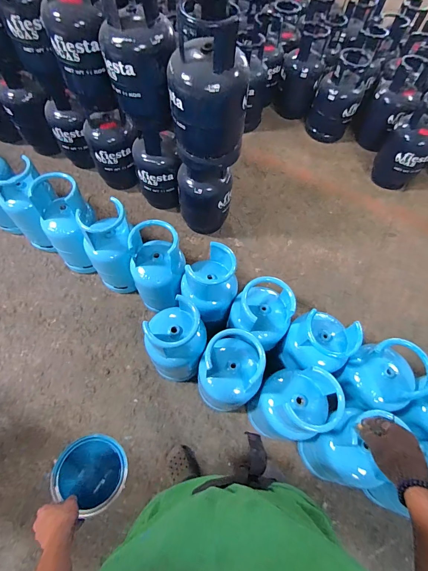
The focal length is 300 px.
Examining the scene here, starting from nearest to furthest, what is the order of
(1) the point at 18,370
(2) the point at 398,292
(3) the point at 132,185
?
(1) the point at 18,370
(2) the point at 398,292
(3) the point at 132,185

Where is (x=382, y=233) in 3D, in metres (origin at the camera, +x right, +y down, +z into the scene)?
(1.067, -0.328, 1.873)

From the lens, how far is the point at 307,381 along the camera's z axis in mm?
1088

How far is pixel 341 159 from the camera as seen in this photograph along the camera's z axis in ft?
7.275

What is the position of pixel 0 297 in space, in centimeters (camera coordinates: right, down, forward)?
(-117.9, 6.7, 163.1)

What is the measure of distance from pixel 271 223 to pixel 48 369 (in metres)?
1.514

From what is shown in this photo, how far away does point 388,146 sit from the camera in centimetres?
194.5

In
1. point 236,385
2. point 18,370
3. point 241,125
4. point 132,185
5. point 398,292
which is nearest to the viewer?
point 236,385

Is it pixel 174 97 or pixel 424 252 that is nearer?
pixel 174 97

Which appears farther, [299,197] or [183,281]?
[299,197]

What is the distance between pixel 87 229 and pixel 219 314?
0.685m

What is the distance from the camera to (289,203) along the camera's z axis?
2014 mm

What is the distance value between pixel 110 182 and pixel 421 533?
2.055 m

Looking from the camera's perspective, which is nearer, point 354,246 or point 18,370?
point 18,370

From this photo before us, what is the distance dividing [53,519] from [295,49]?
274.0cm

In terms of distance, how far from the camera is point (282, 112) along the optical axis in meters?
2.345

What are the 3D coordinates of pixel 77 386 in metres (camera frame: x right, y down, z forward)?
(-0.664, 0.489, 1.439)

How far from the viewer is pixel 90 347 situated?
1517 millimetres

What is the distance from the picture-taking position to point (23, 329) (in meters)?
1.561

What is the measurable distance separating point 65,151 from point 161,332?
57.48 inches

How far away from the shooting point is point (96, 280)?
166.6 centimetres

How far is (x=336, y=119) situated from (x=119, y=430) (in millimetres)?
2463

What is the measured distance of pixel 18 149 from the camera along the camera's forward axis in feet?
6.844
